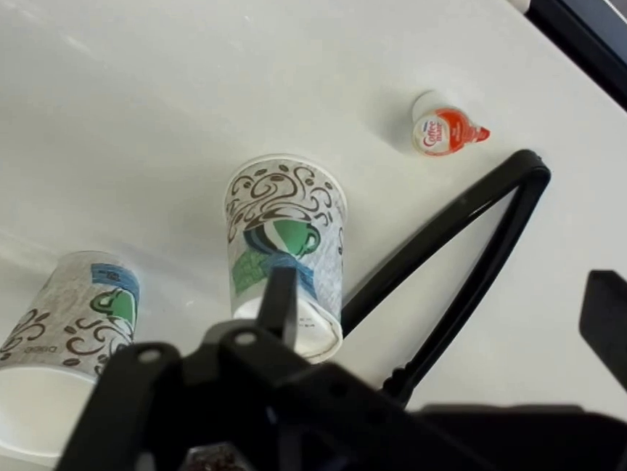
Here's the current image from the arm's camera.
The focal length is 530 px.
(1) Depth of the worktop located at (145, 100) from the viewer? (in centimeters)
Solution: Somewhere near 32.3 cm.
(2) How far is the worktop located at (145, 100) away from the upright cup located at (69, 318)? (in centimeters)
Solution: Roughly 13.9 cm in a straight line.
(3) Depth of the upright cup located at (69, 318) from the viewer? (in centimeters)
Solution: It's about 33.0 cm away.
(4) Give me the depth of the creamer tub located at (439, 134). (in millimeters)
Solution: I'd say 311 mm.
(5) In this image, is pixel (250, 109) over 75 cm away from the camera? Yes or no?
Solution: No.
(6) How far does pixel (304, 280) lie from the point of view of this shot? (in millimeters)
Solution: The camera is 286 mm from pixel (304, 280).
